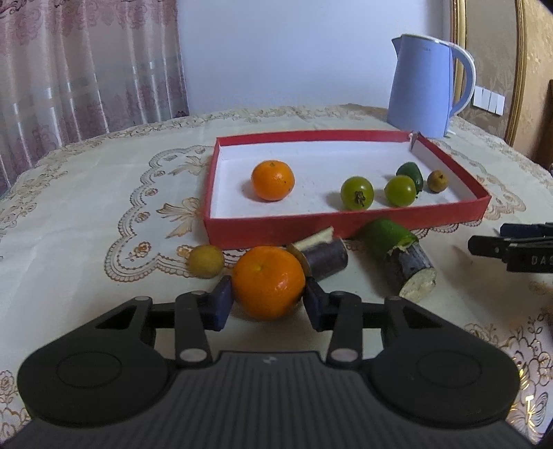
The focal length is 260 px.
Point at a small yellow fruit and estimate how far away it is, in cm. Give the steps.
Location: (206, 261)
Endpoints: (205, 244), (205, 278)
Apparent span = 278 − 244 = 34 px
Actual span ≈ 2.5 cm
Distance from the camera = focal length × actual span ÷ apparent span = 260 × 2.5 ÷ 34 = 19.1 cm
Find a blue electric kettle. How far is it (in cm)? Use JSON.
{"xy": [423, 86], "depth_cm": 41.7}
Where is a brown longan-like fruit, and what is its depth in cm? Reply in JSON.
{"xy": [437, 180], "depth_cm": 26.4}
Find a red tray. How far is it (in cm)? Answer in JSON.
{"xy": [277, 228], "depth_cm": 19.7}
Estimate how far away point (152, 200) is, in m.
0.275
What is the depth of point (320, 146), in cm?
35.2
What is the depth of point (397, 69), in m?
0.449
